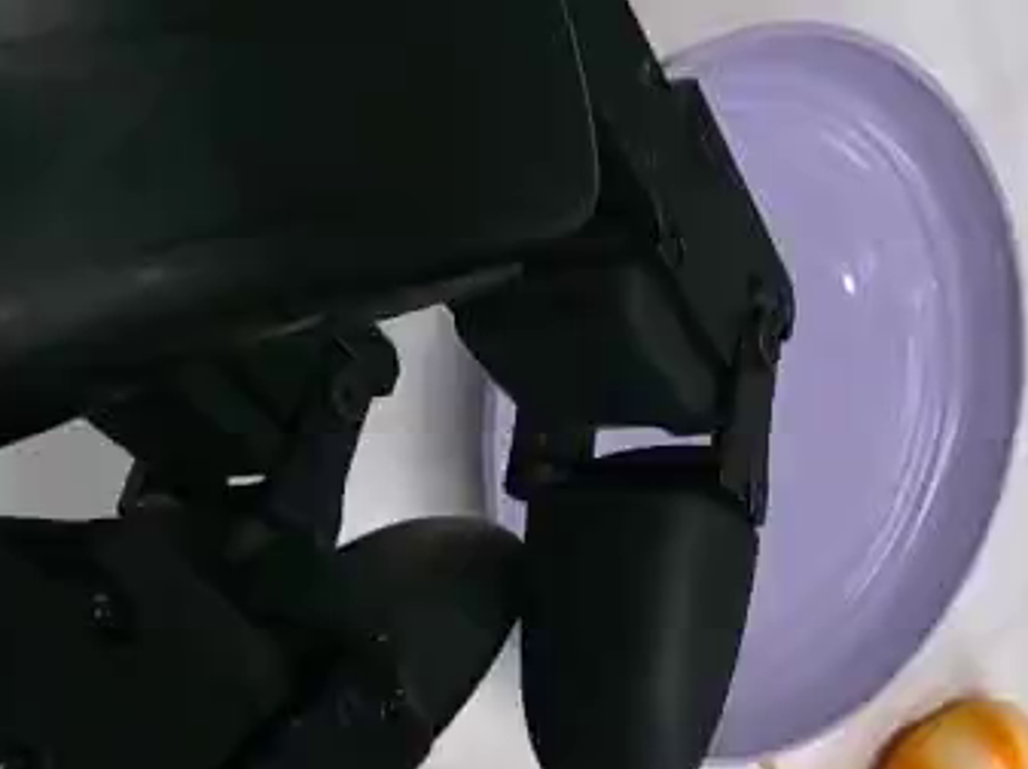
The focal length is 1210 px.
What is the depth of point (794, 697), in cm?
36.8
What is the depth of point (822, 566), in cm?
37.5
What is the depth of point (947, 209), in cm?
36.3
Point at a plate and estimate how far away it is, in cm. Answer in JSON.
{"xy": [861, 163], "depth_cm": 34.6}
